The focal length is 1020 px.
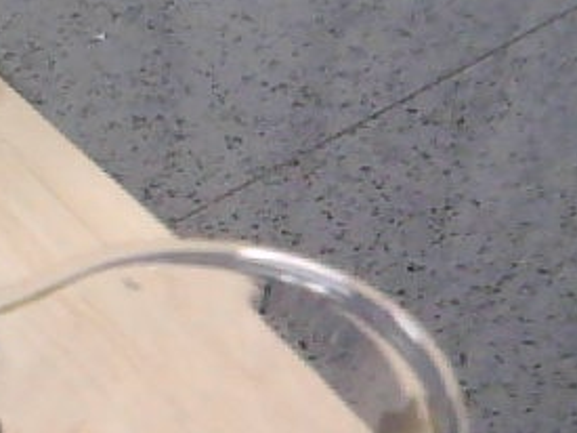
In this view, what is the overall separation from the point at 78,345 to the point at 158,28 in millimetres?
282

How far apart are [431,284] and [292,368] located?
0.594 feet

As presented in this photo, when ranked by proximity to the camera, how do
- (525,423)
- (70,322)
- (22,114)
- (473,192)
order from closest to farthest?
(70,322), (525,423), (22,114), (473,192)

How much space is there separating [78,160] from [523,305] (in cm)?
12.8

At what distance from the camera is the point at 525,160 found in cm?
33.6

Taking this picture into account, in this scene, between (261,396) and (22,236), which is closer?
(261,396)

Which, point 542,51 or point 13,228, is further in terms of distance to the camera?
point 542,51

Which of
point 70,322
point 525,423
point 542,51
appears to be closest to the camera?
point 70,322

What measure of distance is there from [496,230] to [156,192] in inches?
3.98

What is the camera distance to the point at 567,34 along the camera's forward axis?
39.8 cm

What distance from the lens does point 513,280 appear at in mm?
295

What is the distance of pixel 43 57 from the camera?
1.157 ft

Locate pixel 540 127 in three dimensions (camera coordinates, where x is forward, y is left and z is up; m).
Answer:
(0.351, -0.083, 0.030)

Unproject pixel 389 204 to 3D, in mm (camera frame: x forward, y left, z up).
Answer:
(313, -30, 3)

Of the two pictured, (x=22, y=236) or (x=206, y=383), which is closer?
(x=206, y=383)

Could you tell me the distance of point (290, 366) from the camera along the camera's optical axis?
0.370ft

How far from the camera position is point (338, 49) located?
37.6 centimetres

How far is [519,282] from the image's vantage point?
11.58 inches

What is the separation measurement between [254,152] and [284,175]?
14mm

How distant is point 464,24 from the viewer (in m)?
0.40

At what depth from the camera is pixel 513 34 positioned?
39.4 cm

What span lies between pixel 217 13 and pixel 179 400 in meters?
0.29

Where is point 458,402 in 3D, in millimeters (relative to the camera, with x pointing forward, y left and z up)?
(216, -35, -38)
